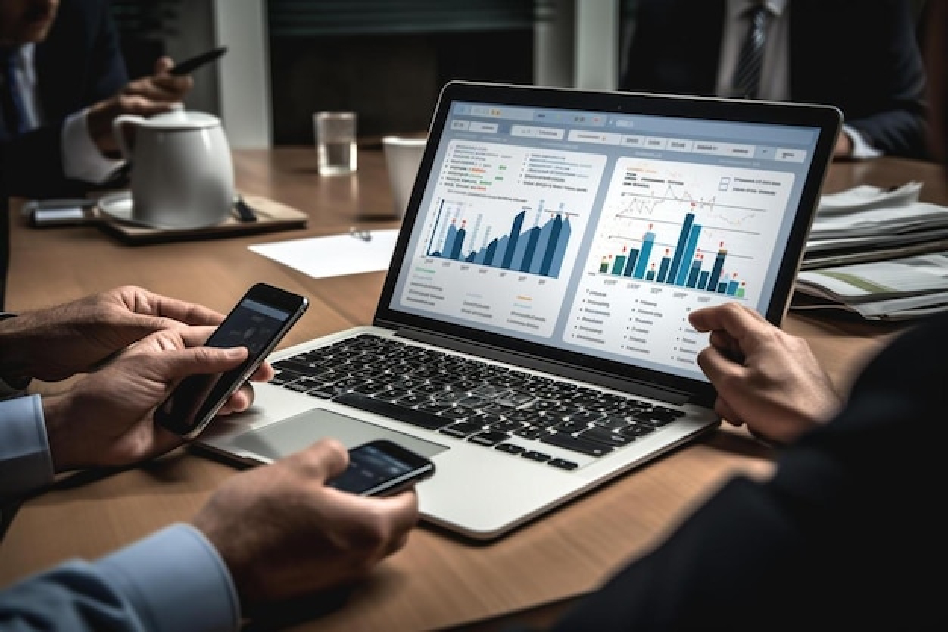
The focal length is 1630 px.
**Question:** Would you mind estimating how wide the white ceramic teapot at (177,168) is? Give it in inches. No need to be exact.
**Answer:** around 4 inches

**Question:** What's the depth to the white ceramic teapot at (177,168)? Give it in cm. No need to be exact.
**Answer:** around 148 centimeters

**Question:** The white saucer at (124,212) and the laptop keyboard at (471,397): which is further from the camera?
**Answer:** the white saucer

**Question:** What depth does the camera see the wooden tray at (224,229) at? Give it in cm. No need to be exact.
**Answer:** around 150 centimeters

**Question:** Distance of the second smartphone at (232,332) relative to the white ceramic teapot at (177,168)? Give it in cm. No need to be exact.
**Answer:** around 49 centimeters

